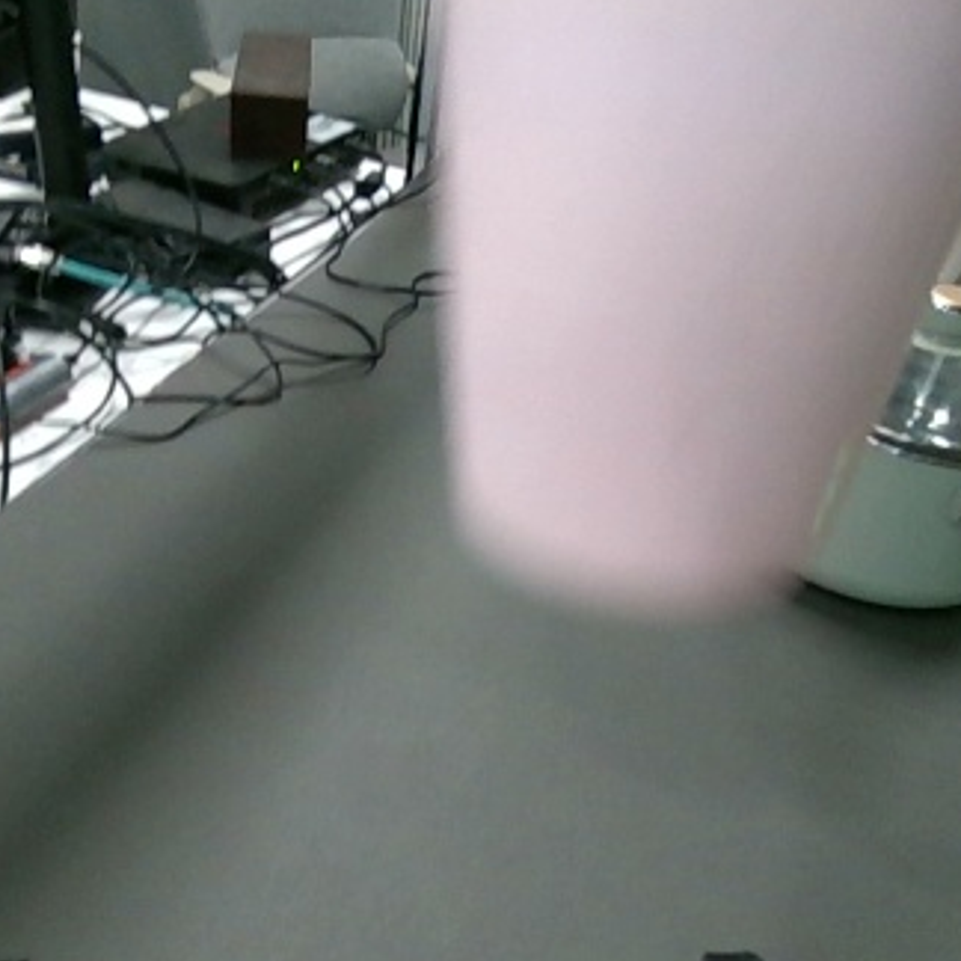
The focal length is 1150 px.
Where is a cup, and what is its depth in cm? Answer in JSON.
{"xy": [722, 259], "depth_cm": 23.7}
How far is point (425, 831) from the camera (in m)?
0.626
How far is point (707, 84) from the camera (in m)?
0.219
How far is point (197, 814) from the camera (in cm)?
61.8
